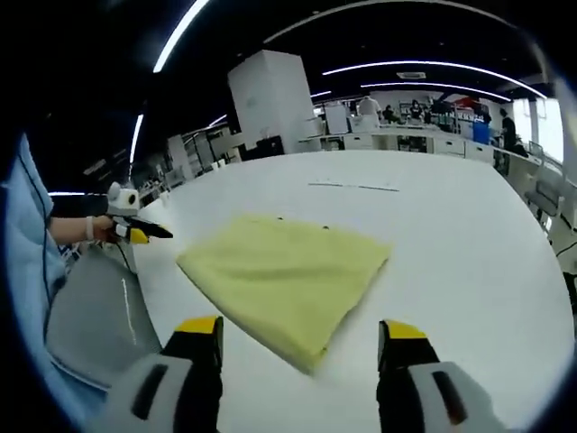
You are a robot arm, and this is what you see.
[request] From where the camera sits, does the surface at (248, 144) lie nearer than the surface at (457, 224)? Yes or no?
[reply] No
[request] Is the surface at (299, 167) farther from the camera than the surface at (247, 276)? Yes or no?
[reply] Yes
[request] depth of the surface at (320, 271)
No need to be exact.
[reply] 26 cm
